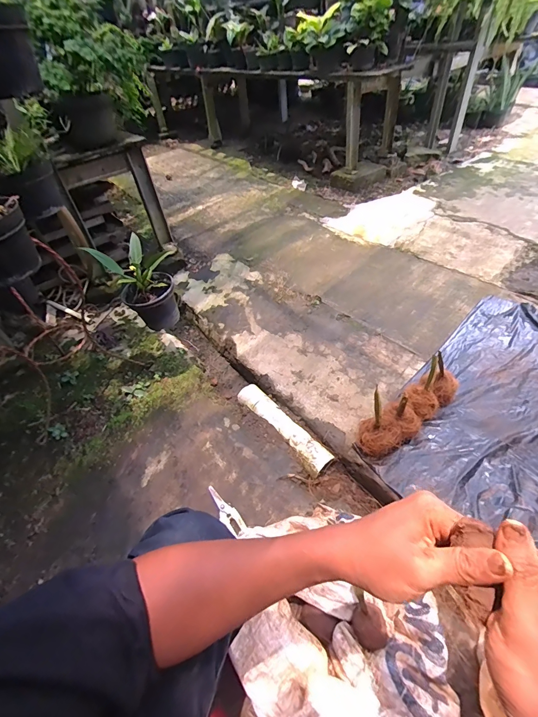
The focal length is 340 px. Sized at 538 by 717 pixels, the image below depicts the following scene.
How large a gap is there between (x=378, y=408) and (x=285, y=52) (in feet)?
7.808

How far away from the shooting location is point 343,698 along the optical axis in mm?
559

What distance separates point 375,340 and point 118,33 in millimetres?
1407

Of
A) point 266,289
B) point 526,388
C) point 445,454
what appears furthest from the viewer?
point 266,289

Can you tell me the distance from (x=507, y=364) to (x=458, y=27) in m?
2.191

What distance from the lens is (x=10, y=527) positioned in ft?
2.993

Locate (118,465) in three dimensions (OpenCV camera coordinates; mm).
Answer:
(-452, 322, 1011)

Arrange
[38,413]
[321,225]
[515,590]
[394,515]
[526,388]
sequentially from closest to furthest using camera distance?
[515,590] → [394,515] → [526,388] → [38,413] → [321,225]

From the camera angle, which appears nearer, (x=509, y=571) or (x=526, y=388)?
(x=509, y=571)

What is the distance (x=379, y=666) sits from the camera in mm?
594

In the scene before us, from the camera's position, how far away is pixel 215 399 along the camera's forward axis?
1.223m

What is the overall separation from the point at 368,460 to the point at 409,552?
2.291 ft

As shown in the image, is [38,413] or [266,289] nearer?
[38,413]

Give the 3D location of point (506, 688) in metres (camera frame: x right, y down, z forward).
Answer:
(0.147, 0.204, 0.208)

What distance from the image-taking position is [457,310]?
50.76 inches

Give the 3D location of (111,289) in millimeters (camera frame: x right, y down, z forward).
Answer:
(-769, -338, 1645)

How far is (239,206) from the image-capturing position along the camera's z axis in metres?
2.214

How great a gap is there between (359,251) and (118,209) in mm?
1883

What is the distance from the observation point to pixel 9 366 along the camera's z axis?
129.1 centimetres

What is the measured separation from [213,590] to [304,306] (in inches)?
48.57

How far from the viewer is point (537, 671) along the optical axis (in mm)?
200

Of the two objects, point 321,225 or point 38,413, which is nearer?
point 38,413

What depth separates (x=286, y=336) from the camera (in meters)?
1.314
